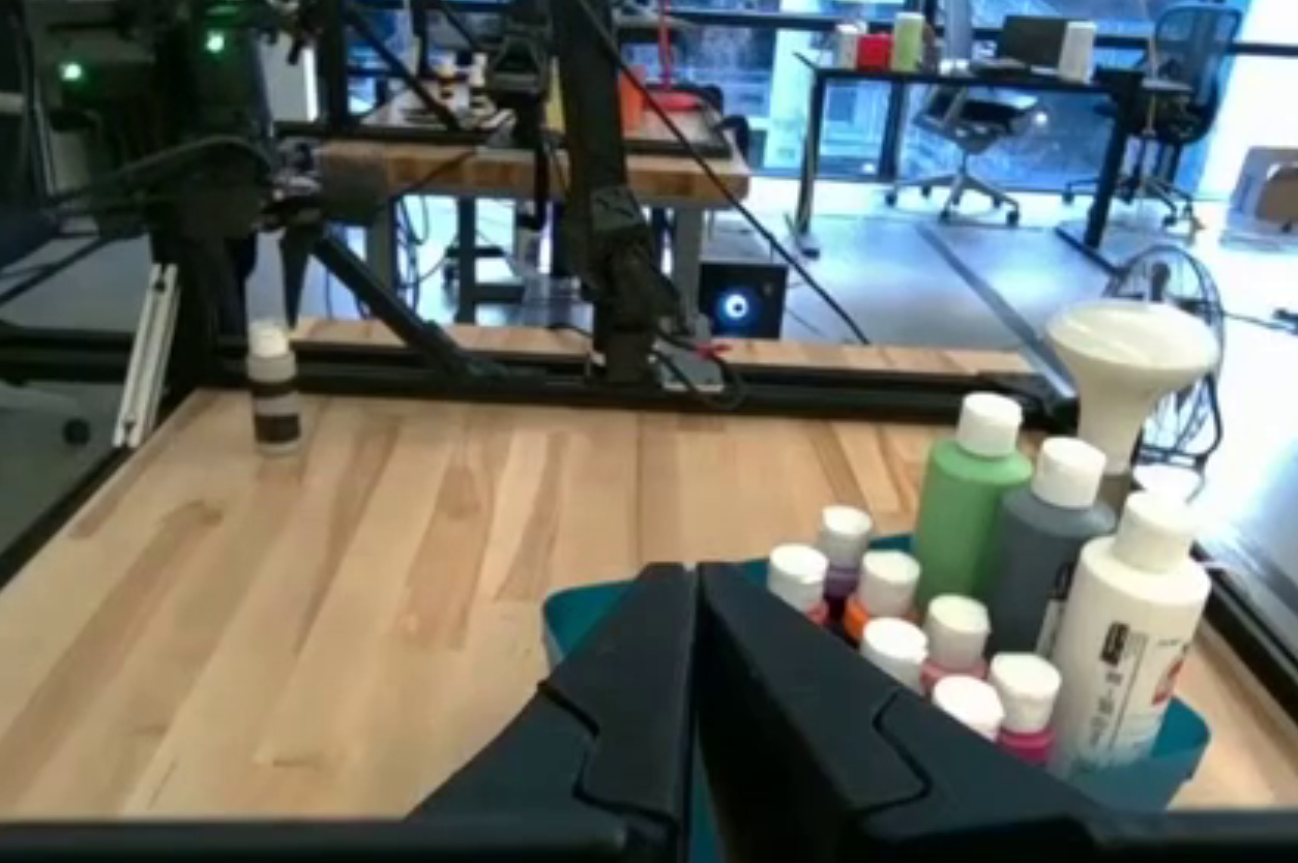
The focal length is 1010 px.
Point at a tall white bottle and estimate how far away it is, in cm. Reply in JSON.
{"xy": [1134, 603], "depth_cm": 39.3}
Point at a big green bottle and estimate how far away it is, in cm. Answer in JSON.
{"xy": [976, 470], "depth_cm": 47.7}
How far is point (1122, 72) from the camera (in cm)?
378.8
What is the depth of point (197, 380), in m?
0.830
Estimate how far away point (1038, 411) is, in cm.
83.6
